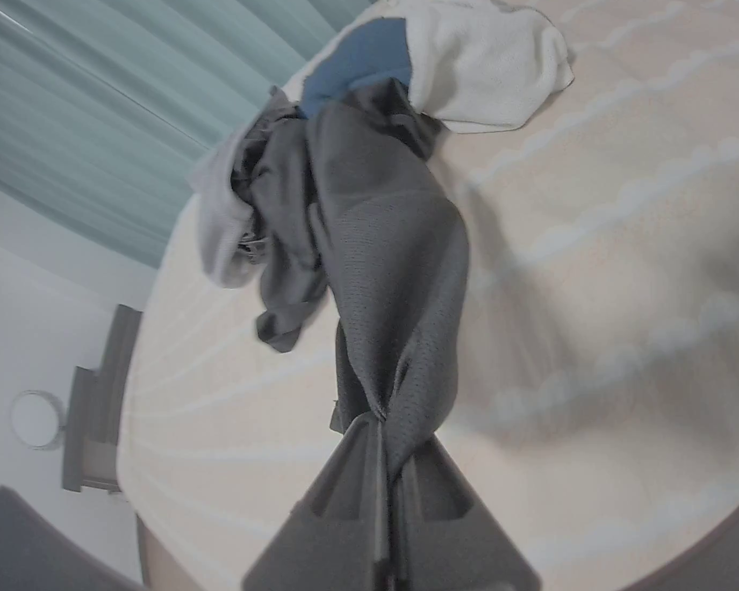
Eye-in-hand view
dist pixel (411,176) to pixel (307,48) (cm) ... 139.7
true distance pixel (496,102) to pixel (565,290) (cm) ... 14.7
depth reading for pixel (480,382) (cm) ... 14.6
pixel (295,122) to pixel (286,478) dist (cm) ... 36.1
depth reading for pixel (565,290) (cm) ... 12.9
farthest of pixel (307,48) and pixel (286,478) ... pixel (307,48)
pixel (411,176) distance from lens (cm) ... 14.9
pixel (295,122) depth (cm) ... 27.4
